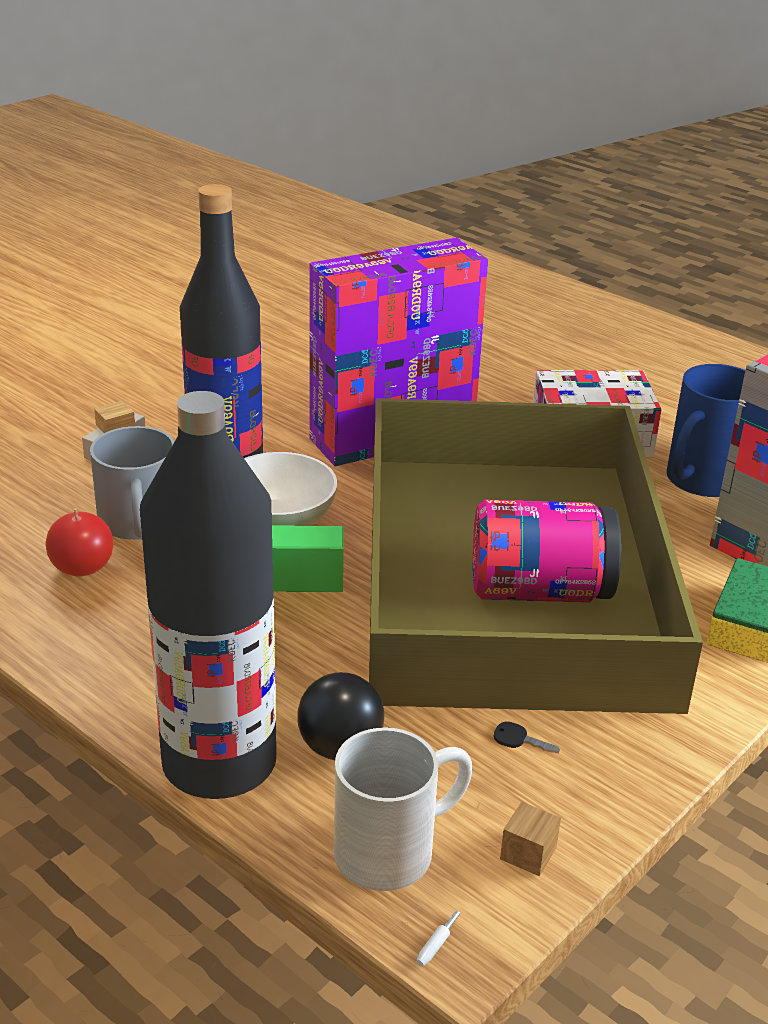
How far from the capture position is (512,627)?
1151 mm

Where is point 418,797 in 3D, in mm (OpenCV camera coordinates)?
(23, 189, 868)

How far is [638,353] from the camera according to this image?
1612mm

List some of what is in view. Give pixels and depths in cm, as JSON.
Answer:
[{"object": "mug", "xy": [390, 826], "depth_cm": 87.4}]

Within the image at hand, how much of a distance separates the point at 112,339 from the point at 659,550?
0.76 m

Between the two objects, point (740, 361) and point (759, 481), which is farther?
point (740, 361)

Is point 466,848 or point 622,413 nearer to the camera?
point 466,848

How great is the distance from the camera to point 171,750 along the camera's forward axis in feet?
3.17

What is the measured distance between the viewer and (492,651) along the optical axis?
1.03m

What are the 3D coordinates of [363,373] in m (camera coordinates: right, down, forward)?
(-0.021, -0.140, 1.325)

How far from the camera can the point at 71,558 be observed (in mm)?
1166

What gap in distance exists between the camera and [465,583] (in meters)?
1.20

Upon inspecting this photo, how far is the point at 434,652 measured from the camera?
3.395 feet

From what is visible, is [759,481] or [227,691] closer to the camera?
[227,691]

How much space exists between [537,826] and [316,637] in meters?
0.29

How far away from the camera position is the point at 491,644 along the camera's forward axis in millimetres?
1030

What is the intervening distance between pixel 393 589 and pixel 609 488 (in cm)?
28.7

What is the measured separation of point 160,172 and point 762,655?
1.36m
